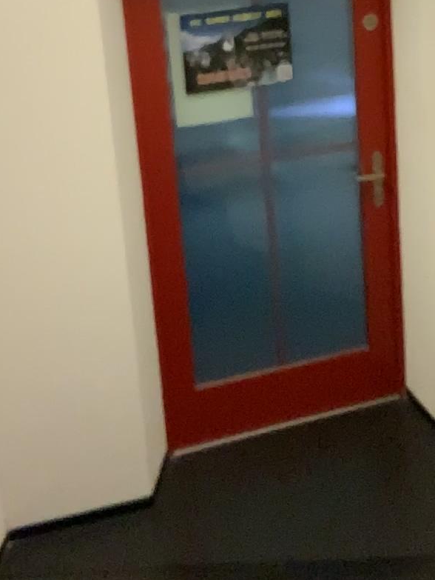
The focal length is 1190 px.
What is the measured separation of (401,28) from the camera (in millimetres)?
4122

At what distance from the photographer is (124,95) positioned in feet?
12.9

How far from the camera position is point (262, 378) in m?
4.81

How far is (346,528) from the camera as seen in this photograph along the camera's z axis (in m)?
4.19

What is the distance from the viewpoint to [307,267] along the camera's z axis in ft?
15.4

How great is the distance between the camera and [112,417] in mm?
4290

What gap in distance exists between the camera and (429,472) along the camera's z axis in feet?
14.6

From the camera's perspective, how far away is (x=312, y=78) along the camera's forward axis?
4.44 meters

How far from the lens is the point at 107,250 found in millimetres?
4060
